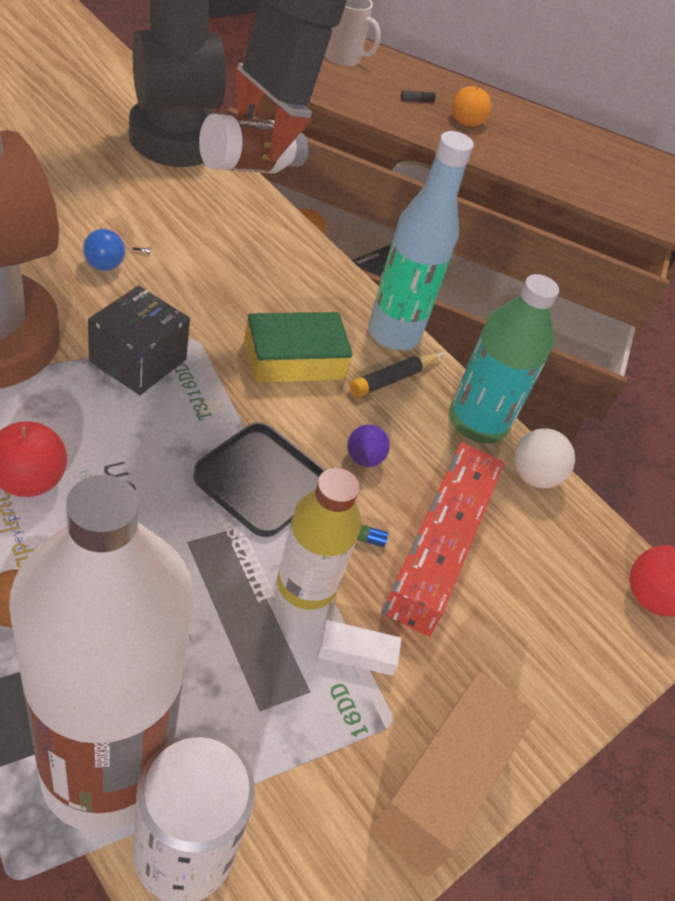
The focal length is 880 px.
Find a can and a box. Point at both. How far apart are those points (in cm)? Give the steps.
Can: at (191, 816), depth: about 48.5 cm
Box: at (453, 775), depth: about 59.1 cm
Gap across the image: about 15.9 cm
Depth gap = 59.1 - 48.5 = 10.6 cm
Distance = sqrt(gap across the image^2 + depth gap^2) = sqrt(15.9^2 + 10.6^2) = 19.1 cm
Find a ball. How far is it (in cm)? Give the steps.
Pixel: (104, 249)
Opposite edges: (89, 264), (118, 235)
Span in pixels = sqrt((118 - 89)^2 + (264 - 235)^2) = 41 px
Physical span: about 4.2 cm
Distance from the camera = focal length * physical span / span in pixels = 880 * 4.2 / 41 = 90.1 cm
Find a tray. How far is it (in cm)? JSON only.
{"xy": [257, 478], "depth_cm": 79.3}
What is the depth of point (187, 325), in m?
0.834
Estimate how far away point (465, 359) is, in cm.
156.9
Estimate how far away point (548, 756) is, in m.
0.681
